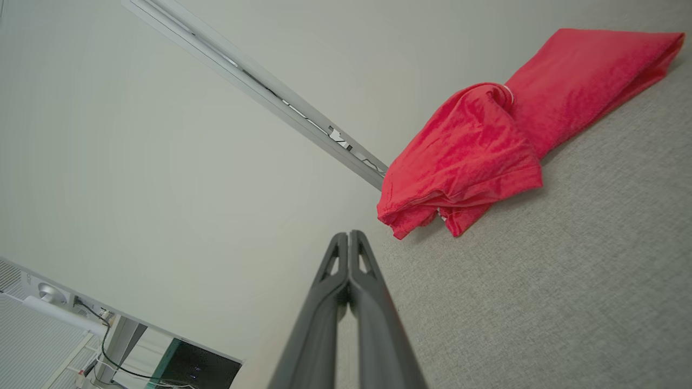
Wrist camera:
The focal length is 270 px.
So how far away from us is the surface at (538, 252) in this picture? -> ~0.187 metres
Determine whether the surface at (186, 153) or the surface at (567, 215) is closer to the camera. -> the surface at (567, 215)
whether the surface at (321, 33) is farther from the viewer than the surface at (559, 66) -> yes
